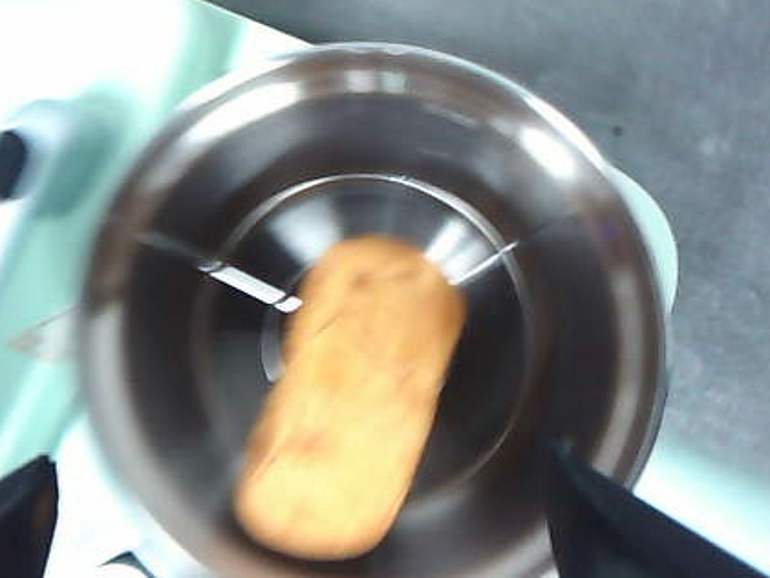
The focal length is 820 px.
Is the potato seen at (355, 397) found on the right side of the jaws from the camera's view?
yes

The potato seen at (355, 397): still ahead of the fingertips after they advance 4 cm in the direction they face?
yes

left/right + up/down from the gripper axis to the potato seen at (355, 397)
right by 1.3 cm, down by 3.1 cm

